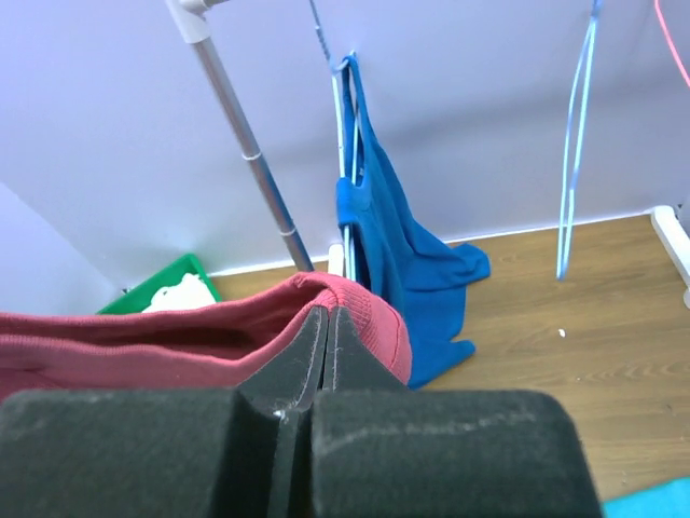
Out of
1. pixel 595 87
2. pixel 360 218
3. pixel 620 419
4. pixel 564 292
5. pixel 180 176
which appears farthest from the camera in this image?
pixel 180 176

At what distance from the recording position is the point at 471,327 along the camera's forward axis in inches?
27.47

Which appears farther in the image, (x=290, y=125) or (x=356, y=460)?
(x=290, y=125)

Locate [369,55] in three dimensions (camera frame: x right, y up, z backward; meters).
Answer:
(0.029, 0.284, -0.581)

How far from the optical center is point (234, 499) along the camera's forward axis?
0.038m

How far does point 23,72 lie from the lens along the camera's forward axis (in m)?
0.626

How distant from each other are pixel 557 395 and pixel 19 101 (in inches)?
36.59

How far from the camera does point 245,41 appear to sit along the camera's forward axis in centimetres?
57.9

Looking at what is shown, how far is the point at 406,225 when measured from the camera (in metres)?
0.704

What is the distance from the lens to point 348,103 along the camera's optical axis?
0.525m

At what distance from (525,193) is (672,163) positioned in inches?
9.03

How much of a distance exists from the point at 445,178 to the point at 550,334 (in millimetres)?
304

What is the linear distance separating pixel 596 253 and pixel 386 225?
1.302ft

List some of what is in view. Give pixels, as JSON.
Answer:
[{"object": "hanger", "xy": [576, 162]}]

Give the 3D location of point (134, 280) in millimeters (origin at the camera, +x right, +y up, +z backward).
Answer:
(-505, -44, -994)

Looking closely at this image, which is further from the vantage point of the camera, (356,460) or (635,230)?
(635,230)

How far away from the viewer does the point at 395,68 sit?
1.942 feet

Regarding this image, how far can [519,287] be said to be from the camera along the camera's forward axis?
72.4 centimetres
